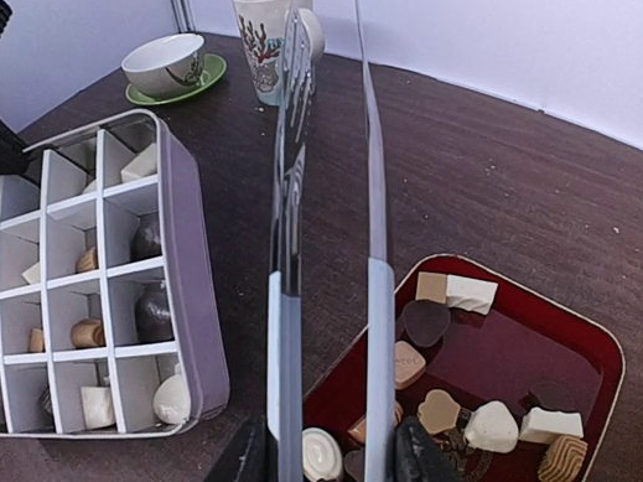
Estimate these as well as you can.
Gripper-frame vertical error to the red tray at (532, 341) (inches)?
4 in down
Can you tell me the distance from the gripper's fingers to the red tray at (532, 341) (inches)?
9 in
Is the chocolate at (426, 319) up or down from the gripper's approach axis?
down
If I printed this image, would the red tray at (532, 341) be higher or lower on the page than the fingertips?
higher
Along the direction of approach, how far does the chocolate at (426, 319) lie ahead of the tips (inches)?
6 in
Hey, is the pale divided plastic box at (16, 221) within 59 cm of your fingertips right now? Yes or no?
yes
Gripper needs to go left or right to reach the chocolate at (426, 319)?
right
